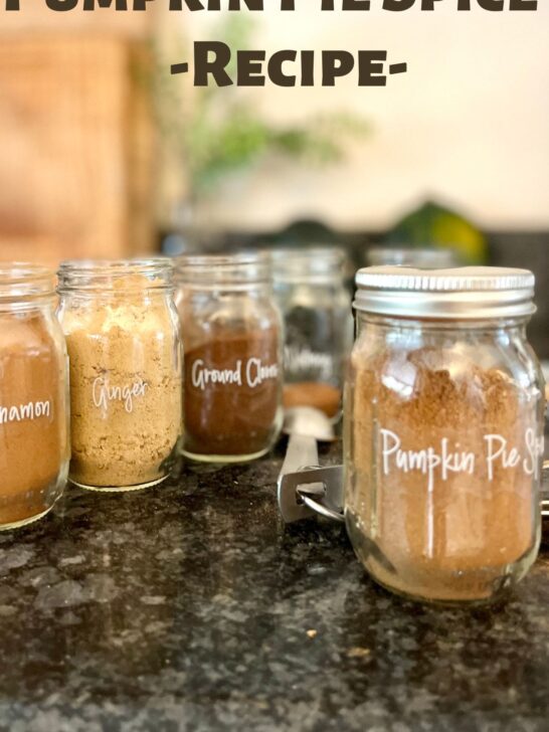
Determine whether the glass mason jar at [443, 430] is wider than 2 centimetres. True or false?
True
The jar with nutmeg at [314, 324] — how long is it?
About 8.0 centimetres
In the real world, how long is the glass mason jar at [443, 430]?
About 9.2 centimetres
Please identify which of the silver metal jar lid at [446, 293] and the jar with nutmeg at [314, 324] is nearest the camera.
The silver metal jar lid
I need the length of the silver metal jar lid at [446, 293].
About 4.8 centimetres
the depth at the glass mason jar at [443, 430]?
About 31.7 centimetres
